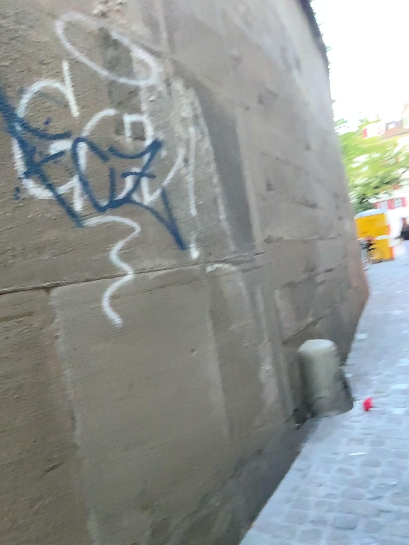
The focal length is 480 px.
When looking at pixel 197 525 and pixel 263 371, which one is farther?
pixel 263 371

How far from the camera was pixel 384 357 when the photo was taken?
4179 mm

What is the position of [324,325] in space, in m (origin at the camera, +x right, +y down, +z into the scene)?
(0.93, 0.41, 3.75)

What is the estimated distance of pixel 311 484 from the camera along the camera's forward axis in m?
2.33

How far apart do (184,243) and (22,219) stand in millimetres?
807

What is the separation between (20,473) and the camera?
118 centimetres

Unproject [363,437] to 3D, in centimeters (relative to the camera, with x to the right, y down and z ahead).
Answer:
(89, 93, 275)

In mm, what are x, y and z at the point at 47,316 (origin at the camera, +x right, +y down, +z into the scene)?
(-433, 122, 1332)

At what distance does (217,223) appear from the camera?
2.28 m

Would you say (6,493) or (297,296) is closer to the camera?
(6,493)

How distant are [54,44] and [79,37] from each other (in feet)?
0.63

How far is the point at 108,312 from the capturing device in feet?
5.07

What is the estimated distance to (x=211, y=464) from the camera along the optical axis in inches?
78.4

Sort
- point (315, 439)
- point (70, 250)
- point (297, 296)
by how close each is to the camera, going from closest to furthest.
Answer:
point (70, 250) → point (315, 439) → point (297, 296)

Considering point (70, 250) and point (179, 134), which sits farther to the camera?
point (179, 134)

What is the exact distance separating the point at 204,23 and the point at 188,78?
37cm

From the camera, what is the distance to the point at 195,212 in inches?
82.7

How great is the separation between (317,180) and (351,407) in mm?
1919

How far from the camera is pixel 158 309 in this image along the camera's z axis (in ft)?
5.89

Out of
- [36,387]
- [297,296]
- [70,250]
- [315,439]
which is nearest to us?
[36,387]

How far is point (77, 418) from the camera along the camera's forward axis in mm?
1377

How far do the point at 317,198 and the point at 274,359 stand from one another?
1.87m

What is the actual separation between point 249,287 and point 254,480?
0.92m
